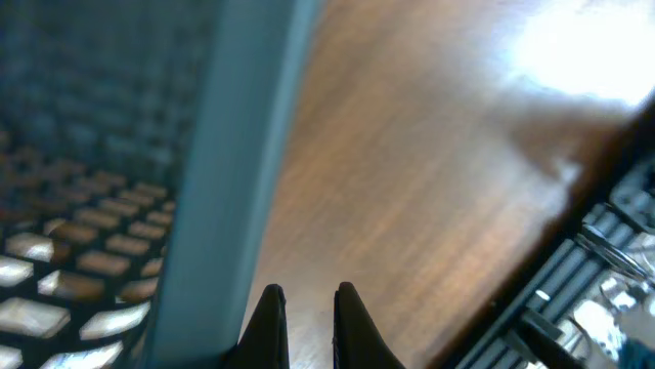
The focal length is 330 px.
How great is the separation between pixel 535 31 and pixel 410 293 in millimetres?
290

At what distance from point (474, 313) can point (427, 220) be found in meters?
0.120

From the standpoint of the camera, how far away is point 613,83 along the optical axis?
1.072 ft

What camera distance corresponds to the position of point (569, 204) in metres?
0.346

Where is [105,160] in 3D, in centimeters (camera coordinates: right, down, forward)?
(-20.3, -2.3, 30.1)

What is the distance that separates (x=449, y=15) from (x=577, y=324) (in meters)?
0.344

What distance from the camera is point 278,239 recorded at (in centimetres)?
34.5

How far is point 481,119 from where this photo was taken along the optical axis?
33.0 centimetres

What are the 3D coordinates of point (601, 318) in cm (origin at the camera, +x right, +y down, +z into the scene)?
(29.0, 14.1, 35.0)

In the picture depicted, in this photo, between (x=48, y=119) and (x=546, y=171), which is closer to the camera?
(x=48, y=119)

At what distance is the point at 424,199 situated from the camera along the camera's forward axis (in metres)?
0.341

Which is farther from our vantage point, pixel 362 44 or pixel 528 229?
pixel 528 229

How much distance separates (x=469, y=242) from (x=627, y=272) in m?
0.160

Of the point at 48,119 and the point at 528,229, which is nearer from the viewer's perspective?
the point at 48,119

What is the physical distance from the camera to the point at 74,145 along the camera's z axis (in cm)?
29.7

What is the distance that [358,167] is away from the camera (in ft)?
1.099

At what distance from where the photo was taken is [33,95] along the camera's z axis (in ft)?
0.952

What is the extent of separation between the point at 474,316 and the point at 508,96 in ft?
0.770

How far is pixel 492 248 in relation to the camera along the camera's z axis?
1.153 ft

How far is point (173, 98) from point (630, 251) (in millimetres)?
471

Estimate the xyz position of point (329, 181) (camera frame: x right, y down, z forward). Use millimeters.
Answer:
(0, -4, 337)
